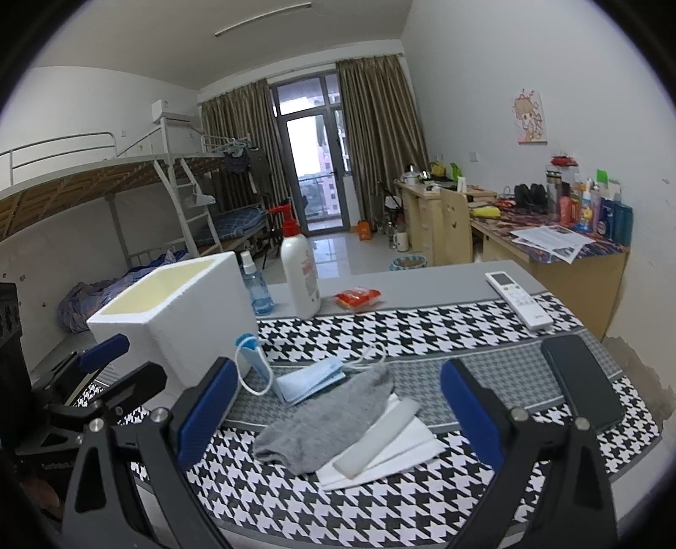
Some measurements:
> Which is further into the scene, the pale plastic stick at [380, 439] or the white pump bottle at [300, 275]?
white pump bottle
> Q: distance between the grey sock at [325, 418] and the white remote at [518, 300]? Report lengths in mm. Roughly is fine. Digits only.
349
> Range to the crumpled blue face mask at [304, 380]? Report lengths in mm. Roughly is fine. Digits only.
305
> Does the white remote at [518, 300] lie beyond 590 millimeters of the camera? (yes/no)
no
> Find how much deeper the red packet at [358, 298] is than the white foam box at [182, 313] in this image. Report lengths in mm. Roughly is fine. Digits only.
220
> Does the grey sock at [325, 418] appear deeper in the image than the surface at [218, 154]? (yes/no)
no
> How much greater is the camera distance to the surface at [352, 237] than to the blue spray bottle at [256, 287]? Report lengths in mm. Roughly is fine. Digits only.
3211
